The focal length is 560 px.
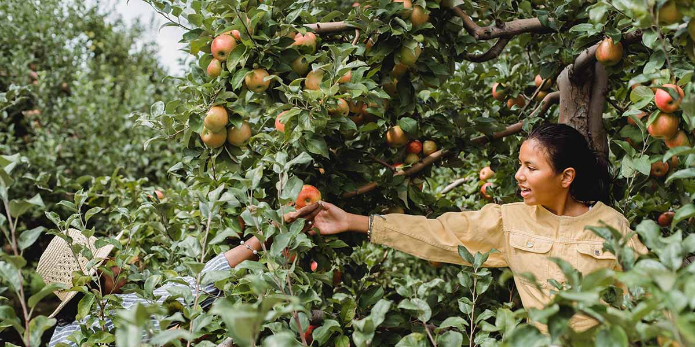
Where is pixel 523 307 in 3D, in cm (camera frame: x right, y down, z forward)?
(52, 40, 167)

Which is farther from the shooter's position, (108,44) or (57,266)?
(108,44)

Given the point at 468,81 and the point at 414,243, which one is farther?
the point at 468,81

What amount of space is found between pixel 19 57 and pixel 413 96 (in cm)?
353

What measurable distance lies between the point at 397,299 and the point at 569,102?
1119 millimetres

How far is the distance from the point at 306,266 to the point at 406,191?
392 millimetres

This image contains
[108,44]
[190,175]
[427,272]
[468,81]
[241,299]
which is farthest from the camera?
[108,44]

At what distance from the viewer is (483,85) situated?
2400mm

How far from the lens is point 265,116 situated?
5.34ft

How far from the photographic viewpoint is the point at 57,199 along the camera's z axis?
3877 millimetres

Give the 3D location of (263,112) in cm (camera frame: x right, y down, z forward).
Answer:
(-32, -24, 217)

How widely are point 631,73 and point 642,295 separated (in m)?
1.18

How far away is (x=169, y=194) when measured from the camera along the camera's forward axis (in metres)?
2.75

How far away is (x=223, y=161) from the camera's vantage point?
5.27 ft

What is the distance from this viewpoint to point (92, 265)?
1.31m

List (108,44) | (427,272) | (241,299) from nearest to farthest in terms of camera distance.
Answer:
(241,299)
(427,272)
(108,44)

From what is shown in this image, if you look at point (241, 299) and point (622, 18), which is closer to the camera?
point (241, 299)

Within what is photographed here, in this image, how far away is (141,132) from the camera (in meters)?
4.28

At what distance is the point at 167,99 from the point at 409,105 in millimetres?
3836

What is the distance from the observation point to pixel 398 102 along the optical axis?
180cm

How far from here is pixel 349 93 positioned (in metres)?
1.43

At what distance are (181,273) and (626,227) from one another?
1227mm

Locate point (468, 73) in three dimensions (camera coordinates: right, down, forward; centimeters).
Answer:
(53, -44, 248)
